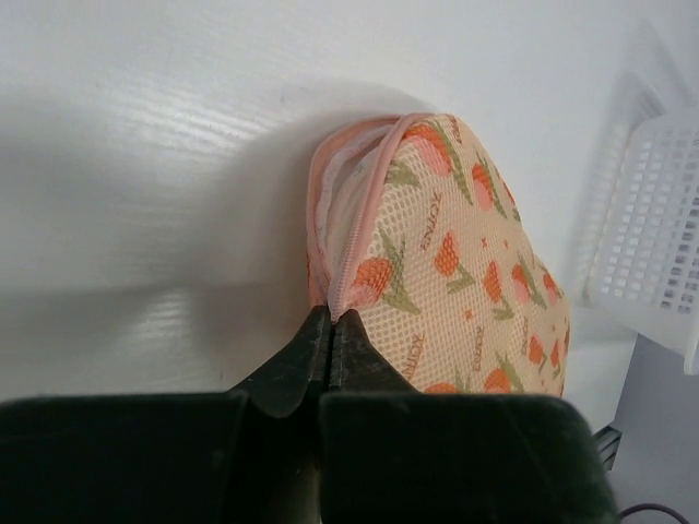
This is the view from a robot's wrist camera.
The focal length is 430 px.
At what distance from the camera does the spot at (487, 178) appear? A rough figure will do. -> 9 inches
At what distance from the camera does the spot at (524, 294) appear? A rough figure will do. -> 10 inches
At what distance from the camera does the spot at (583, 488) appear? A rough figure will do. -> 1 inch
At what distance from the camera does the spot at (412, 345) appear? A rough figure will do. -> 7 inches
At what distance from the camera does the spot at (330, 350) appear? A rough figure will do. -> 4 inches
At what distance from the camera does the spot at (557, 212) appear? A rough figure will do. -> 14 inches
